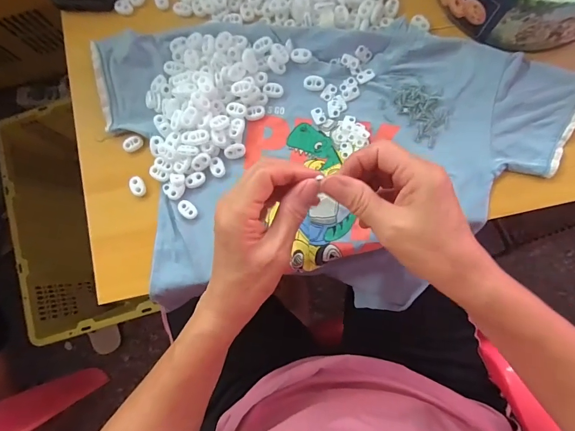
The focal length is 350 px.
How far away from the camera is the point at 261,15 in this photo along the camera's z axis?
40.1 centimetres

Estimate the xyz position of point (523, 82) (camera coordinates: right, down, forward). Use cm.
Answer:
(24.3, -13.6, 36.4)

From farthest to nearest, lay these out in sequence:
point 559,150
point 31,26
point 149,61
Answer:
point 31,26 > point 149,61 > point 559,150

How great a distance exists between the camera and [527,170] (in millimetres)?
350

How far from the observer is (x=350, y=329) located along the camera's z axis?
20.62 inches

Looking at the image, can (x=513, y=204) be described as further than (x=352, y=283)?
No

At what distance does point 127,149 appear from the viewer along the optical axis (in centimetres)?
39.0

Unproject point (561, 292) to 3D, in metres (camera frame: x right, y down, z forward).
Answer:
(0.623, 0.175, 0.805)

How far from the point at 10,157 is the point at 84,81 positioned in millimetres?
456

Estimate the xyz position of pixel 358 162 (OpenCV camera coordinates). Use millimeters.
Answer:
(55, -40, 272)

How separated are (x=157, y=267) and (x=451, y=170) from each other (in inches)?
12.59

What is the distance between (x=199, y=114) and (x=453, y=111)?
26.4 cm

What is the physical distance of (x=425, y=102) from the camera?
1.208 feet

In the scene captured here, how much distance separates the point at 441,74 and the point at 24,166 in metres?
0.794

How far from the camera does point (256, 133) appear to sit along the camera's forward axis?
384 mm

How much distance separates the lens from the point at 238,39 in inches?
15.13

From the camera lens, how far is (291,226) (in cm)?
26.7

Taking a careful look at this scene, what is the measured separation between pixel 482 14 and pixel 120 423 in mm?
500

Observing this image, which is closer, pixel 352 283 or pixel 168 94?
pixel 168 94

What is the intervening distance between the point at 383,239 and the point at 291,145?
16.9 centimetres

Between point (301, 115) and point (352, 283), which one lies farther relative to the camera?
point (352, 283)

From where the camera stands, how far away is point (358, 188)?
0.860 ft

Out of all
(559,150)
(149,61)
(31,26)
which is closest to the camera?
(559,150)
